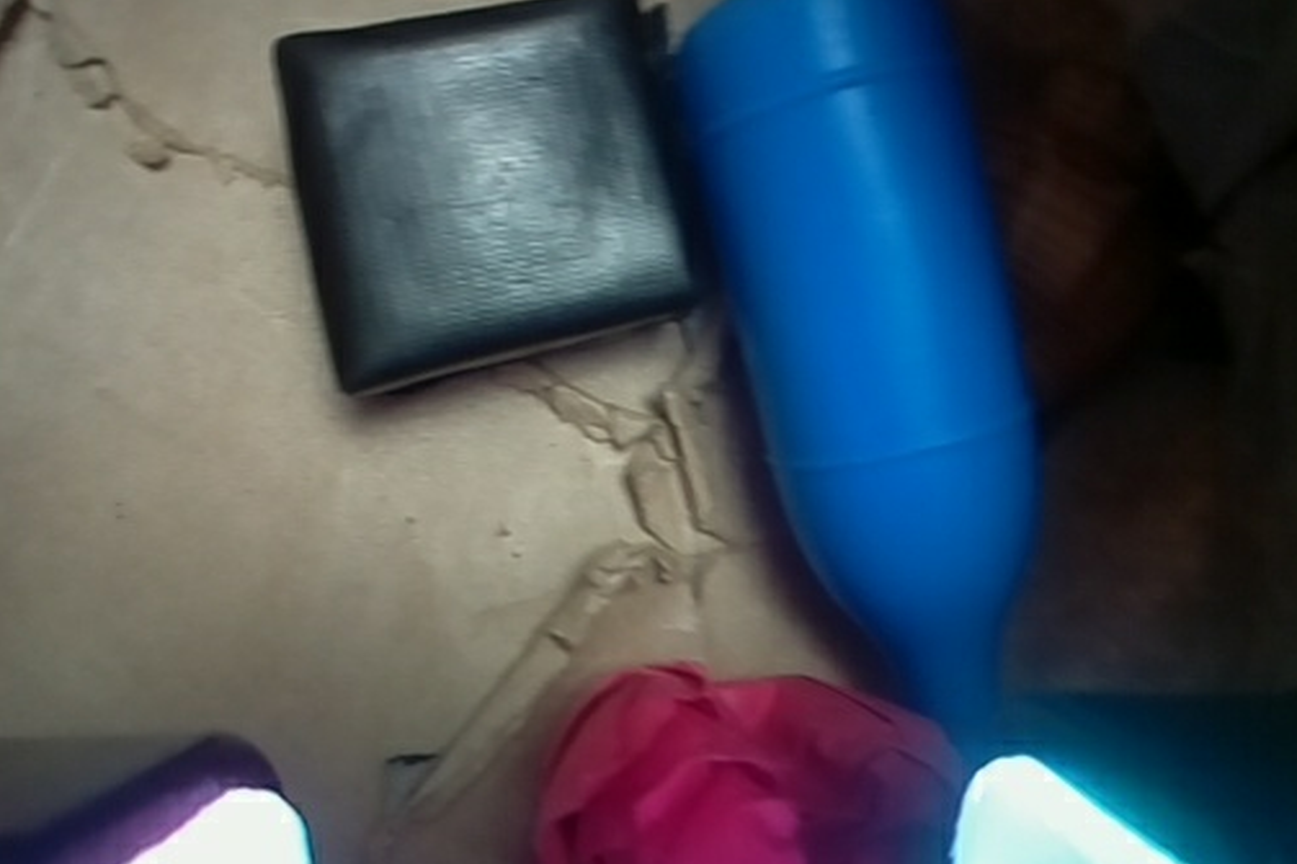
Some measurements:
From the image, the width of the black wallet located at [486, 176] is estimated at 0.061 m.
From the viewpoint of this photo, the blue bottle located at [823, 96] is 0.124 m away.
